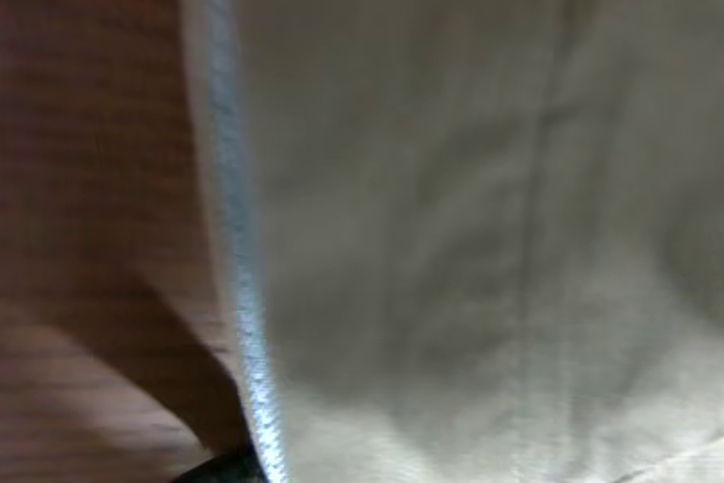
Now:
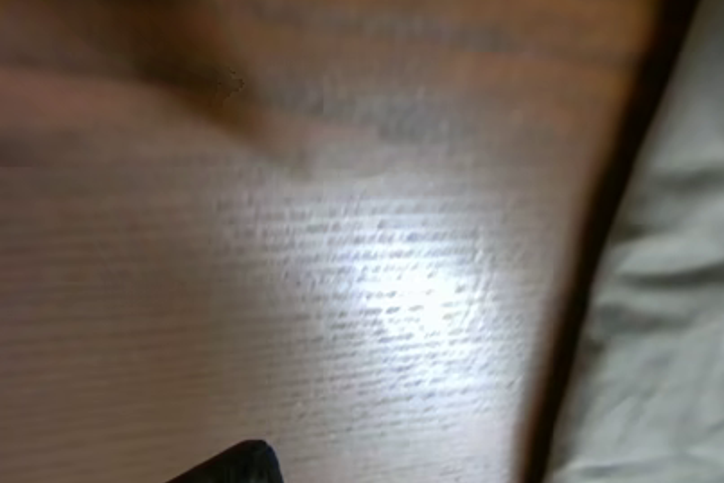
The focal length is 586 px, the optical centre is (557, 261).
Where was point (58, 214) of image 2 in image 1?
out of view
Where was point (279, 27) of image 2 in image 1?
out of view
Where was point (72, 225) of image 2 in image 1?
out of view
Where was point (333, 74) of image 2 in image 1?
out of view
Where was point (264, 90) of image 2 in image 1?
out of view
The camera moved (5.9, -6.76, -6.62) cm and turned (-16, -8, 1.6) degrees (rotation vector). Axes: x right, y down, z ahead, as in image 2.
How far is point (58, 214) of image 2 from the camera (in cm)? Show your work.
In image 1: out of view, so can't triangulate
Depth: about 11.3 cm
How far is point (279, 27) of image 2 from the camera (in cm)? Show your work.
In image 1: out of view, so can't triangulate
Depth: about 10.8 cm
